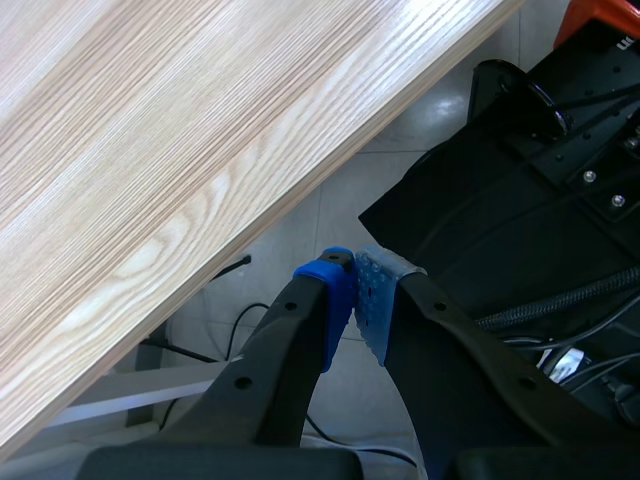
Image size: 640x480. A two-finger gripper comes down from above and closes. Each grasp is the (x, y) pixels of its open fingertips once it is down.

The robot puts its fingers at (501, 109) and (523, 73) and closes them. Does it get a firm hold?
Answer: Yes

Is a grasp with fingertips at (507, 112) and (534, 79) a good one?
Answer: Yes

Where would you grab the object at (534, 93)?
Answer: [[498, 116], [535, 71]]

